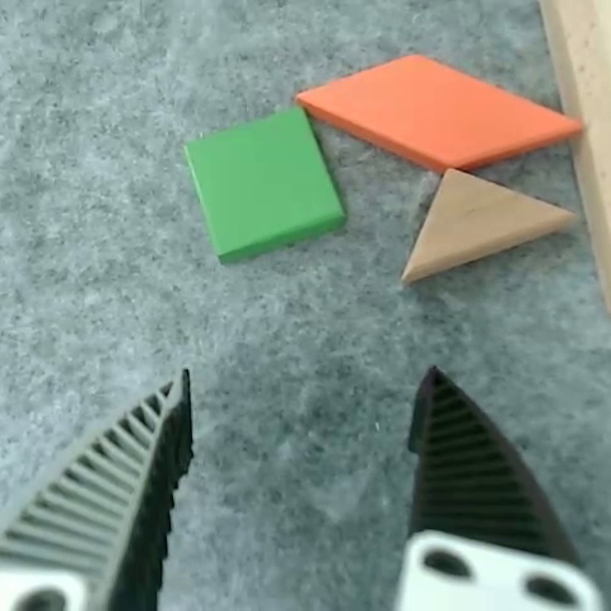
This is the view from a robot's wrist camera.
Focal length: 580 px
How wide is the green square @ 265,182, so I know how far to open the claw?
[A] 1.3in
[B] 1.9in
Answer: [A] 1.3in
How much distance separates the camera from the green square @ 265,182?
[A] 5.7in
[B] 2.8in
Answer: [A] 5.7in
